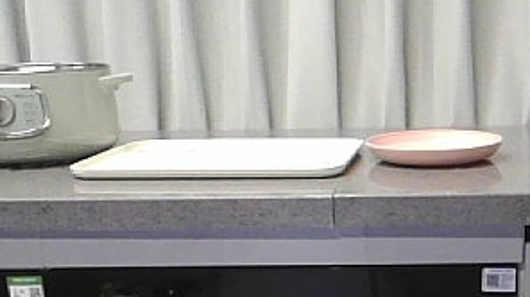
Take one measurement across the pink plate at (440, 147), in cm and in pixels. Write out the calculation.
Actual size: about 18.2 cm
Opposite edges: (367, 147), (498, 147)
Apparent size = 498 - 367 = 131 px
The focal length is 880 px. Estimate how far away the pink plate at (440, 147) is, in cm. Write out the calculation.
Distance = focal length * actual size / apparent size = 880 * 18.2 / 131 = 122.3 cm
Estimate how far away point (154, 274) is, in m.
1.111
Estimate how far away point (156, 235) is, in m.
1.092
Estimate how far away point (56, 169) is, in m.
1.278
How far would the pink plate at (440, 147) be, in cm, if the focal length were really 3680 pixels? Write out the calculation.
Distance = focal length * actual size / apparent size = 3680 * 18.2 / 131 = 511.3 cm
